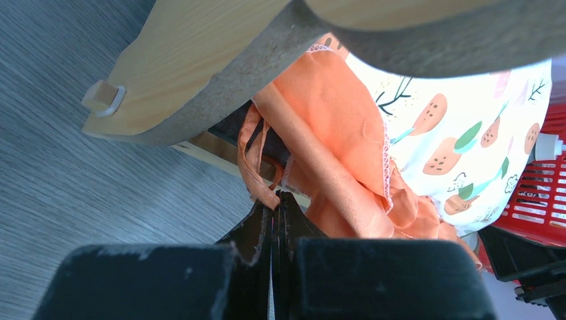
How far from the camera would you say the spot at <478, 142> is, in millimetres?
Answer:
About 253 millimeters from the camera.
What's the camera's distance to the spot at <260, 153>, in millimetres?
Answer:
Maybe 122 millimeters.
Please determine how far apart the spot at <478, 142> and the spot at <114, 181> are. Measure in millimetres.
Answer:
Somewhere around 300 millimeters.
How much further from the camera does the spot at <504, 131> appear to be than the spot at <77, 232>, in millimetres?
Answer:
Something like 88 millimeters.
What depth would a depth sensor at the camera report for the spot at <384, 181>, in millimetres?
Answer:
The camera is 133 millimeters from the spot at <384, 181>.
